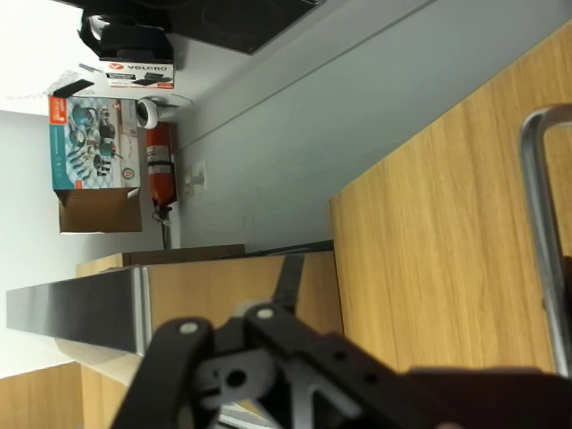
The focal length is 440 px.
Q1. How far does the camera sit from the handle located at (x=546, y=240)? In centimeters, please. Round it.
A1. 15 centimeters

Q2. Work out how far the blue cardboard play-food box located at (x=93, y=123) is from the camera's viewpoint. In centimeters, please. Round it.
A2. 136 centimeters

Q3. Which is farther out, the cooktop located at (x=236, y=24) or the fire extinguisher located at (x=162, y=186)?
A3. the fire extinguisher

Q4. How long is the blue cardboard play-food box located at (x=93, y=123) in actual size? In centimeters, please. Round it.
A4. 42 centimeters

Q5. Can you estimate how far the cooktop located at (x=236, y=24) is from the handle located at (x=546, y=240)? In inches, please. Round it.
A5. 41 inches

